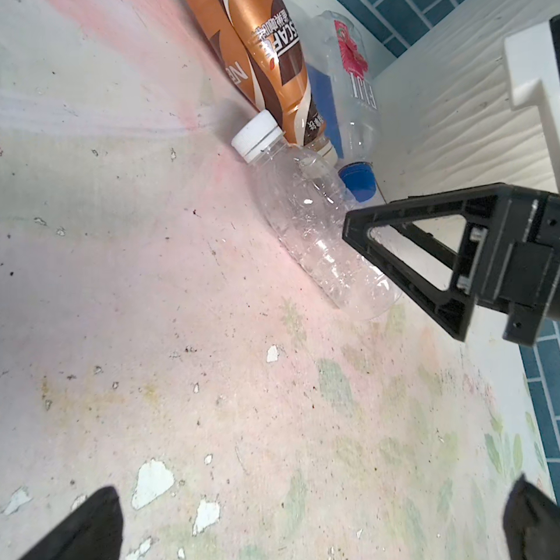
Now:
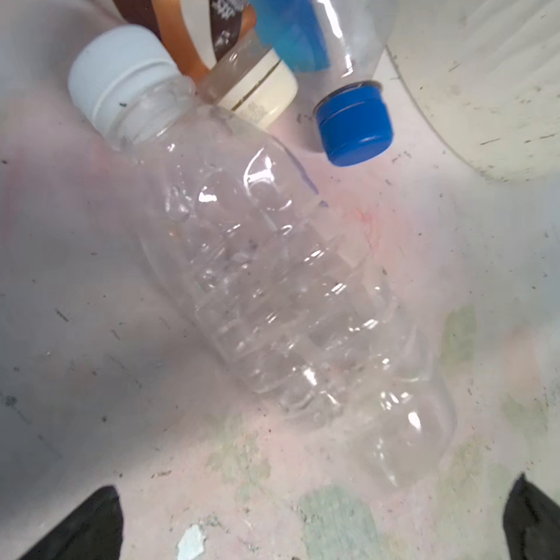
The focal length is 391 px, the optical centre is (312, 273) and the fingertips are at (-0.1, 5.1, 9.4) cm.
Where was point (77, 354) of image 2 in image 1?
[237, 244]
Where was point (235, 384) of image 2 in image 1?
[295, 285]
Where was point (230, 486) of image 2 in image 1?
[289, 336]
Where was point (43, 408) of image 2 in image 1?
[224, 262]
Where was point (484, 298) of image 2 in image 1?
[410, 304]
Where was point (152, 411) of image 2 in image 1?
[262, 283]
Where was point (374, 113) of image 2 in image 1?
[368, 177]
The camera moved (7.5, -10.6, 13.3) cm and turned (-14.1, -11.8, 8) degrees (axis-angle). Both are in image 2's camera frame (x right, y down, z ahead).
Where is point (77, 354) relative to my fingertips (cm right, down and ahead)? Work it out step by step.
Same point in image 1: (237, 244)
Lens distortion: small
Without the rotation = (237, 244) rotated by (14.1, 11.8, -8) degrees = (307, 151)
Parallax in x = 307 - 77 = 230 px
Pixels from centre = 307 - 312 = -5 px
Depth = (focal length * move right - pixels from centre * move ahead) / parallax = (391 * 7.5 - (-5) * 13.3) / 230 = (2932.5 - (-66.5)) / 230 = 2999 / 230 = 13.0 cm
Right of the camera ≈ -7.8 cm
Down from the camera ≈ 2.5 cm
From the fingertips = (right, down, depth) - fingertips = (-7.8, 2.5, 13.0) - (-0.1, 5.1, 9.4) = (-7.7, -2.6, 3.6) cm
Would the fingertips close on that exact spot? no
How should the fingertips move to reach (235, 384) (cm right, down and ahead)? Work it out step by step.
Same point in image 1: (295, 285)
Lens distortion: small
Without the rotation = (295, 285) rotated by (14.1, 11.8, -8) degrees = (372, 184)
Parallax in y = 184 - 384 = -200 px
Pixels from centre = 184 - 273 = -89 px
Depth = (focal length * move down - pixels from centre * move ahead) / parallax = (391 * (-10.6) - (-89) * 13.3) / (-200) = (-4144.6 - (-1183.7)) / (-200) = -2960.9 / (-200) = 14.8 cm
Right of the camera ≈ -2.9 cm
Down from the camera ≈ 3.9 cm
From the fingertips = (right, down, depth) - fingertips = (-2.9, 3.9, 14.8) - (-0.1, 5.1, 9.4) = (-2.8, -1.2, 5.4) cm
Would the fingertips close on that exact spot? no
